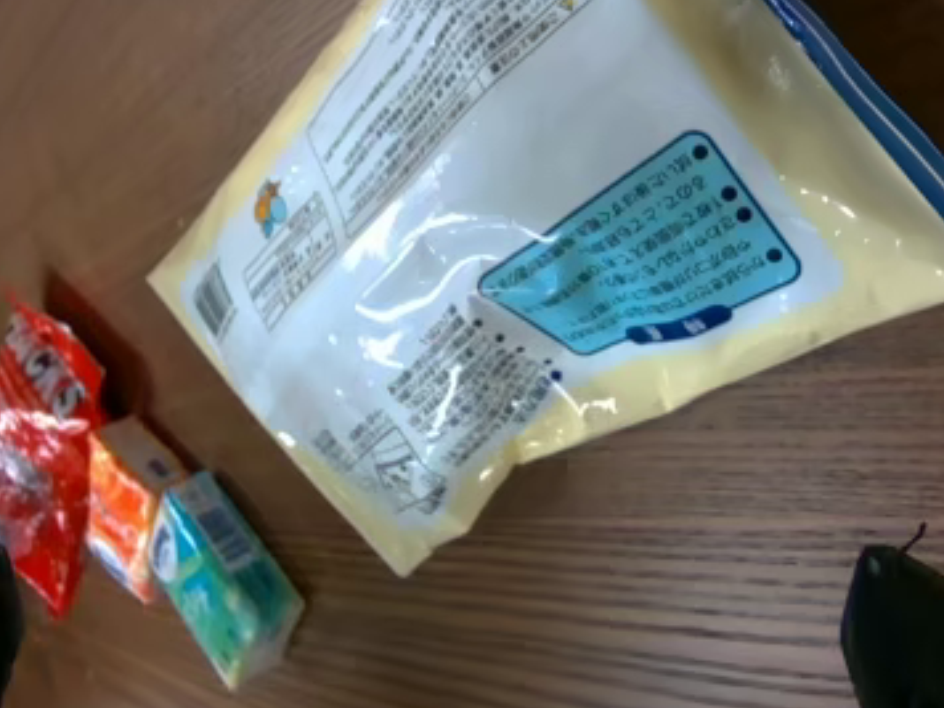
How far does the hand have to reach forward to get level with the barcode located at 213,300?
=> 16.2 cm.
From the fingertips, how far forward (along the gripper axis) is the red snack bag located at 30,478?
=> 27.7 cm.
For alignment with the barcode located at 213,300, would you move the gripper left or right?
=> Left.
The red snack bag, left of the hand or right of it?
=> Left.
